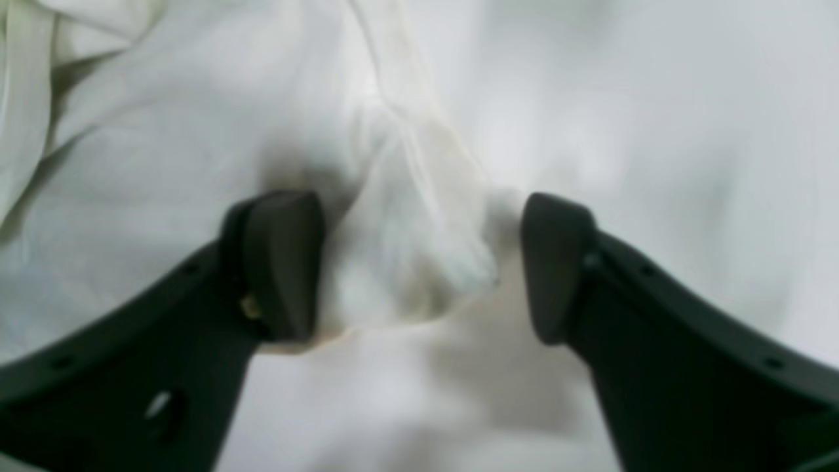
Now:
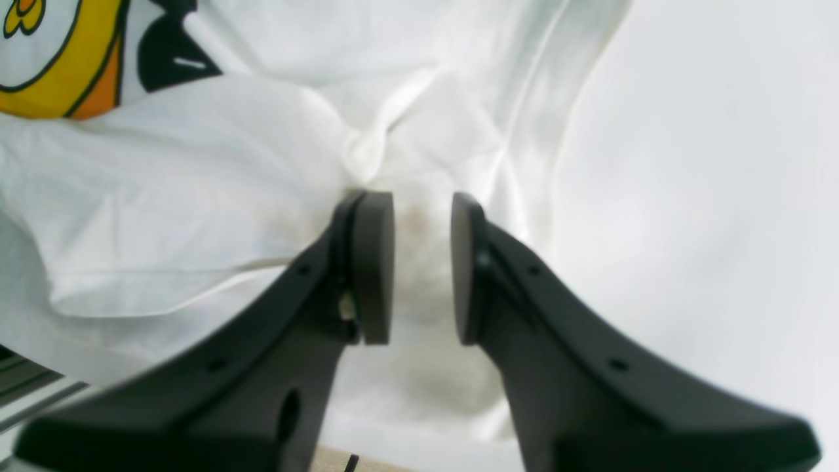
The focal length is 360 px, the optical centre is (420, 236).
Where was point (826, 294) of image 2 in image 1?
out of view
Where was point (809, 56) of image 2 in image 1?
out of view
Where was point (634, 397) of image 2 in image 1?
on the gripper
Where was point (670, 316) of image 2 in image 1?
out of view
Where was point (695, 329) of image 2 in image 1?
out of view
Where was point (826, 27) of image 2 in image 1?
out of view
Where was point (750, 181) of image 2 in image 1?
out of view
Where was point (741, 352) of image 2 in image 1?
out of view
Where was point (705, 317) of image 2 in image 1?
out of view
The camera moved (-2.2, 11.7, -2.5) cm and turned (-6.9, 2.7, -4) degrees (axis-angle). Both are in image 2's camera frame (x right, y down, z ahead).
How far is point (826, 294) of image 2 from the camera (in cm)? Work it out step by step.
Same point in image 1: out of view, so can't triangulate
Estimated depth: about 16.3 cm
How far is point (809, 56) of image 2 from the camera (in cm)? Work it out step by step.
Same point in image 1: out of view, so can't triangulate
Estimated depth: about 15.2 cm
